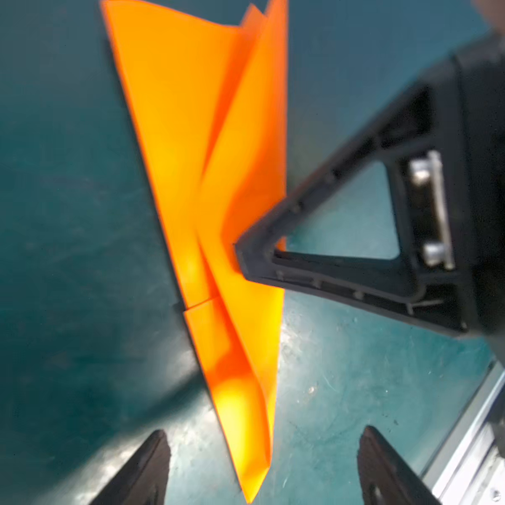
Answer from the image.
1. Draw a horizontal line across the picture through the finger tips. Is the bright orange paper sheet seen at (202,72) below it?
No.
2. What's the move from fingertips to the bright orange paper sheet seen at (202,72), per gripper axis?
To get to the bright orange paper sheet: 2.4 centimetres left, 10.3 centimetres up and 7.8 centimetres forward.
